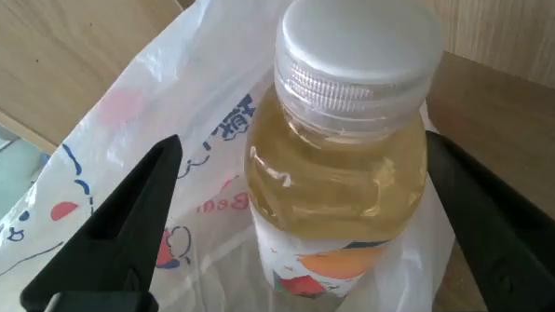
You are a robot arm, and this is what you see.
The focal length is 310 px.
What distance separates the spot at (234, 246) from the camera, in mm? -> About 220mm.
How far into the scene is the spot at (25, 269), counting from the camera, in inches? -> About 6.0in.
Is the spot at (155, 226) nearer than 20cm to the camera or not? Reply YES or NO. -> YES.
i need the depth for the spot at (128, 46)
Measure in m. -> About 0.397m.
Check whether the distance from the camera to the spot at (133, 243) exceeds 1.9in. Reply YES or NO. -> YES.
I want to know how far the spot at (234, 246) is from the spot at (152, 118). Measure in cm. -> About 11.2cm.
